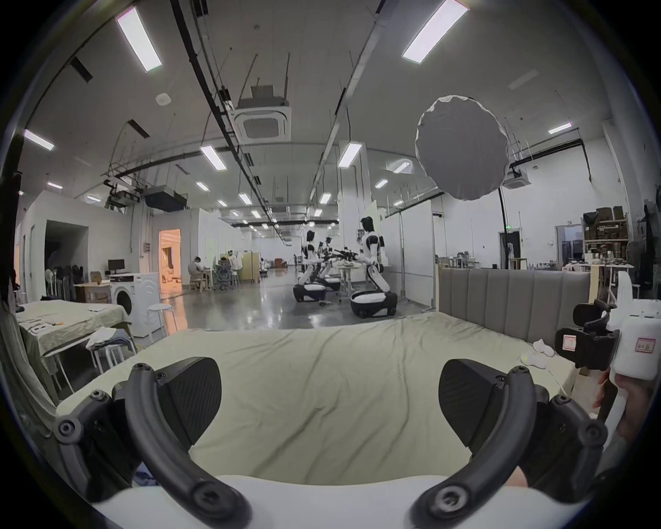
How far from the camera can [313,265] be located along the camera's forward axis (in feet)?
14.197

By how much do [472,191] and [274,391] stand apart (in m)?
1.755

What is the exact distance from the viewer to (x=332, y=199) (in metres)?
8.057

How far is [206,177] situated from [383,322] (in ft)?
29.890

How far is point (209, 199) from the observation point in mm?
7360

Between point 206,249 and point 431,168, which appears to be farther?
point 206,249

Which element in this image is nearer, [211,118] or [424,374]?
[424,374]

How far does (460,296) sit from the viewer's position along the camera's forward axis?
113.4 centimetres

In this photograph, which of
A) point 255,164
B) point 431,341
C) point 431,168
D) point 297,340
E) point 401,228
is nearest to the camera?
point 431,341

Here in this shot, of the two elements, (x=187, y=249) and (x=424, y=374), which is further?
(x=187, y=249)

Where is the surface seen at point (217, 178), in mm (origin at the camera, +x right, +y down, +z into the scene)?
(-4883, -3739, 6971)

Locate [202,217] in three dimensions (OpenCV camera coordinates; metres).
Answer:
(-5.027, -1.880, 6.461)

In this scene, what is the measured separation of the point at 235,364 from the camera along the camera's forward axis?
725 millimetres

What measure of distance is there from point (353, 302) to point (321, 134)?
235.08 inches

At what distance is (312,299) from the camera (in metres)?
4.270

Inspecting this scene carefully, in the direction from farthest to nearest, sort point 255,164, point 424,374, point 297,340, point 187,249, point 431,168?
1. point 255,164
2. point 187,249
3. point 431,168
4. point 297,340
5. point 424,374

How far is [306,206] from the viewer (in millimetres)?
8917

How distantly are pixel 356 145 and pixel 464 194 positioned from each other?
343.7cm

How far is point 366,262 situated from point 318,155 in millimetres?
6208

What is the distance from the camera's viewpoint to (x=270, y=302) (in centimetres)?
439.8

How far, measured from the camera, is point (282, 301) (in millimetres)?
4583

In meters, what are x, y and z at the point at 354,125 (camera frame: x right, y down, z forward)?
(0.780, -4.645, 5.393)

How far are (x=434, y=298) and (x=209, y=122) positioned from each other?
7165 millimetres
